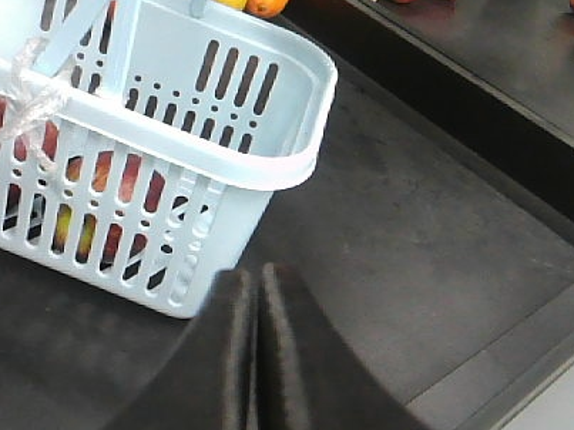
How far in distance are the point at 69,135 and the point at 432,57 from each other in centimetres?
57.2

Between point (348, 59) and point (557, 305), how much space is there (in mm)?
489

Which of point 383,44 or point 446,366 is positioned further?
point 383,44

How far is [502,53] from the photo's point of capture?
1200 millimetres

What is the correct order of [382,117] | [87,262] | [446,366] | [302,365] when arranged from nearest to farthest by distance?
[302,365]
[87,262]
[446,366]
[382,117]

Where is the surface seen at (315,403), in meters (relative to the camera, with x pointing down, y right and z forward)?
(0.020, 0.003, 0.079)

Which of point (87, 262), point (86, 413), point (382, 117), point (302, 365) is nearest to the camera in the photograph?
point (302, 365)

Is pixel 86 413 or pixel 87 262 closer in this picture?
pixel 86 413

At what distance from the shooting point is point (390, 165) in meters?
0.742

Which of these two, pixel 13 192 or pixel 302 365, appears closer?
pixel 302 365

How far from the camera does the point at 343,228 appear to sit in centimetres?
62.4

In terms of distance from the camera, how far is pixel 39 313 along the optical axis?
43.8cm

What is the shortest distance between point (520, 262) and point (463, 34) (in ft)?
2.128

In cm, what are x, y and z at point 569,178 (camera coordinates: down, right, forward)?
(-4.0, 30.3, 77.7)

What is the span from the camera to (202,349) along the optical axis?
8.9 cm

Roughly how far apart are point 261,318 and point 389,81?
32.30 inches

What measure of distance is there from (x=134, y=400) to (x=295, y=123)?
44.7cm

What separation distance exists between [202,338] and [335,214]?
1.798 ft

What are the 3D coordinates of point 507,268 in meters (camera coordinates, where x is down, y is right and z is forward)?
(0.048, 0.201, 0.665)

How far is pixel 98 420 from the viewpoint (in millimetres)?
400

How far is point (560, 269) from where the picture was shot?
693 mm

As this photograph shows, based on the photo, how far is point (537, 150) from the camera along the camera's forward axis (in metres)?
0.793

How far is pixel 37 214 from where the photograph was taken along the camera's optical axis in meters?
0.450
